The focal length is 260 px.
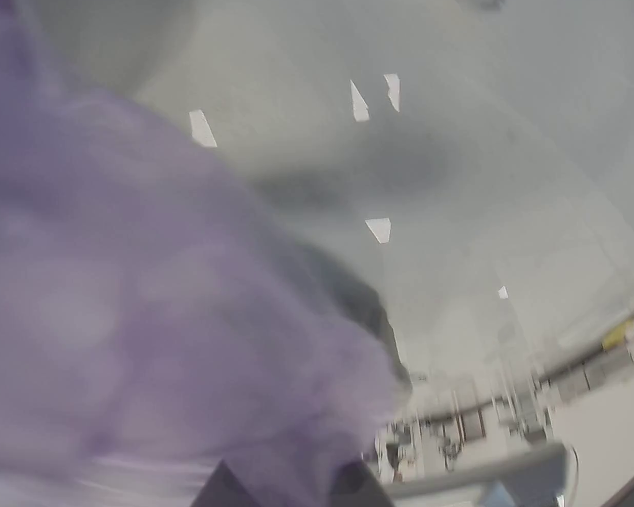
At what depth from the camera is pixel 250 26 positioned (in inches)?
8.69

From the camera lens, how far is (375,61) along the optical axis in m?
0.26

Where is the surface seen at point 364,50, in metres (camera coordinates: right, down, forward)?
(0.055, -0.221, 0.249)

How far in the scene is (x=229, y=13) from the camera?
0.678ft

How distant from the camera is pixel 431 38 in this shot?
235 mm

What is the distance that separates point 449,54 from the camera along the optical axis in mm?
248

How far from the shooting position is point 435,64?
0.843ft

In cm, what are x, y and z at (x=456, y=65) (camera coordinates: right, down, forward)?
(16.8, -22.0, 25.6)

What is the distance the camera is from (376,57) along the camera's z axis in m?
0.25

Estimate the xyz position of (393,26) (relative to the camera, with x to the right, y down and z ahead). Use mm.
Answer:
(87, -241, 227)

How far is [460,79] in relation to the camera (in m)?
0.27

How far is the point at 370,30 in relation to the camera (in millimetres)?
231
